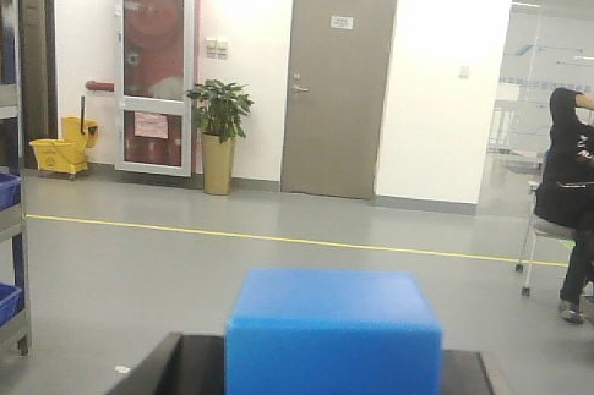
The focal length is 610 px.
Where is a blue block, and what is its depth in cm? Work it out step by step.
Location: (334, 351)
Edge pixels: (227, 393), (437, 393)
Size in pixels = 437 - 227 = 210 px
Physical size ~ 3.2 cm
Distance from the camera = focal length * physical size / size in pixels = 610 * 3.2 / 210 = 9.3 cm
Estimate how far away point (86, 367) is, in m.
2.221
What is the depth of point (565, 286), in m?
3.199
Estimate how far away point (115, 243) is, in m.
3.684
